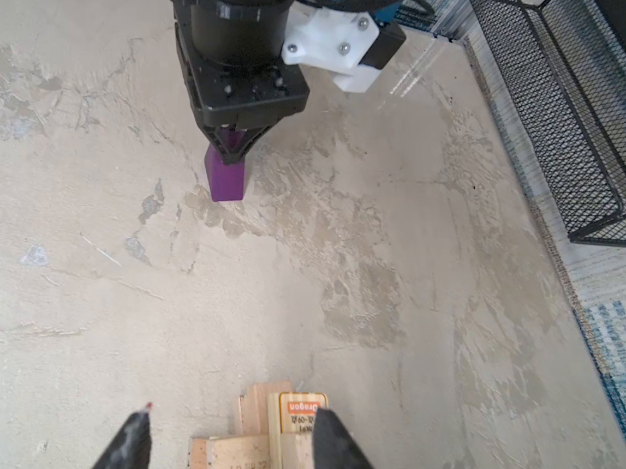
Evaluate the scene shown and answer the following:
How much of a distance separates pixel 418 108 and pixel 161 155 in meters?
0.338

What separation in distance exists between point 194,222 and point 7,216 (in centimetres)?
13.9

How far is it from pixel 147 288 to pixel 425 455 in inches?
9.70

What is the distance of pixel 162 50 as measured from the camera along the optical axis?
0.356 m

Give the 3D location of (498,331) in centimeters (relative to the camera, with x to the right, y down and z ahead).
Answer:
(17.1, 8.8, 40.5)

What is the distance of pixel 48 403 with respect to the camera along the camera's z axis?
202mm

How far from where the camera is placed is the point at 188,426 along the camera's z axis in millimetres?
238

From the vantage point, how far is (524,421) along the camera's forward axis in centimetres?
37.4

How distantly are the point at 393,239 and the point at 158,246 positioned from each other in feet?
0.755

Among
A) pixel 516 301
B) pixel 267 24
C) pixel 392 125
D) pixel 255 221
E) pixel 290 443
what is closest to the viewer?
pixel 290 443

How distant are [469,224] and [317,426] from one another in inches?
15.72

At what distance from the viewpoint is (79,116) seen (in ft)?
0.932

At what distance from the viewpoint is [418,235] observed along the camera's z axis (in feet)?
1.346

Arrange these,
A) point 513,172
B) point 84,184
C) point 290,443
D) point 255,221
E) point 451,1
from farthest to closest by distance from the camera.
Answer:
point 451,1 > point 513,172 > point 255,221 > point 84,184 > point 290,443

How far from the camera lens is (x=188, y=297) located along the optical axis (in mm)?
271

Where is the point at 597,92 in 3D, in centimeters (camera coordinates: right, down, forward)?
(31.2, -15.2, 49.8)

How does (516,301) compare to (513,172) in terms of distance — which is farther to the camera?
(513,172)

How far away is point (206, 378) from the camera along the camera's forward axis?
25.5cm

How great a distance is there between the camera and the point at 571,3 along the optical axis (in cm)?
53.0

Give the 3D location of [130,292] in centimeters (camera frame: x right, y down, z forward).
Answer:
(-13.5, 4.0, 25.1)

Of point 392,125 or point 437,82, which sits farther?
point 437,82

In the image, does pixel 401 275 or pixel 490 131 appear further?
pixel 490 131

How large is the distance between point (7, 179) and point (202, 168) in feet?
0.512
